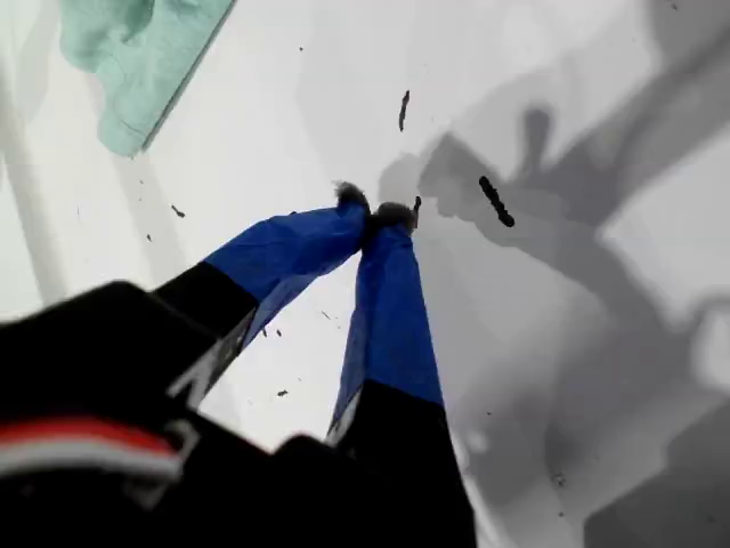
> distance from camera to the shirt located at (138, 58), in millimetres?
roughly 251 millimetres
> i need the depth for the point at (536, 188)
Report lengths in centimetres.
roughly 16.3 centimetres
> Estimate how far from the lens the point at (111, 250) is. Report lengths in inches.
roughly 12.7 inches
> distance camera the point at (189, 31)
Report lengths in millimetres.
roughly 236 millimetres
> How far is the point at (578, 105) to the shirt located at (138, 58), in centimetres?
roughly 19.3 centimetres
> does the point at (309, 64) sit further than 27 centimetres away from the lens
no
